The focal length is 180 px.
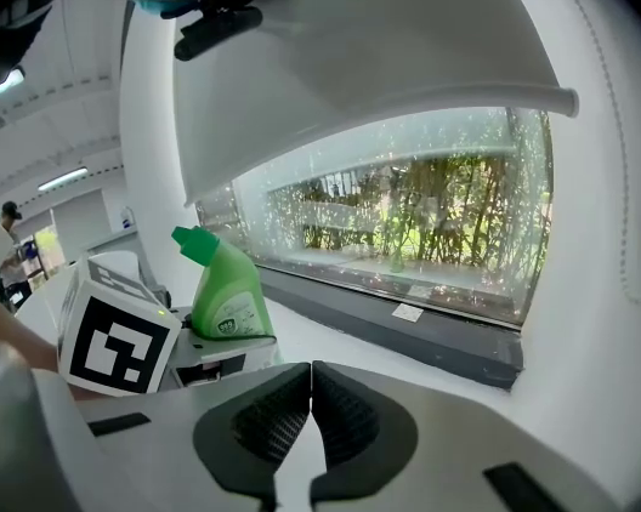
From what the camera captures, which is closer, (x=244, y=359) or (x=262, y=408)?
(x=262, y=408)

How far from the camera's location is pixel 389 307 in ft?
0.998

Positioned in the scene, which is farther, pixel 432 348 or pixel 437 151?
pixel 437 151

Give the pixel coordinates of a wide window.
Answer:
(404, 221)

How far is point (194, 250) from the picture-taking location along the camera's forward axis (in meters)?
0.141

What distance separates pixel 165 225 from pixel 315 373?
708 millimetres

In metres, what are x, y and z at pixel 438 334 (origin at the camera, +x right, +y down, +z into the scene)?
(0.170, 0.108, 0.225)

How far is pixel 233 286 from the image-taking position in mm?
156

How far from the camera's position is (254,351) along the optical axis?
156mm

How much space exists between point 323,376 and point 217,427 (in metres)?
0.056

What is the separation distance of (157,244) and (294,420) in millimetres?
713

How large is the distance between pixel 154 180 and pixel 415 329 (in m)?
0.822

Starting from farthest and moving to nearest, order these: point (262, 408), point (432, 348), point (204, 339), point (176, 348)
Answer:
point (432, 348)
point (204, 339)
point (176, 348)
point (262, 408)

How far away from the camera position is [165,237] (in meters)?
0.524

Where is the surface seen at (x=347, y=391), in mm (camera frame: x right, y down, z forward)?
(13, 58, 68)

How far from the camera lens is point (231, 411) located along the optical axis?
0.159 ft

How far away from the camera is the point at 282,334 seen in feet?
1.135

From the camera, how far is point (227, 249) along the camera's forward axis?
156mm
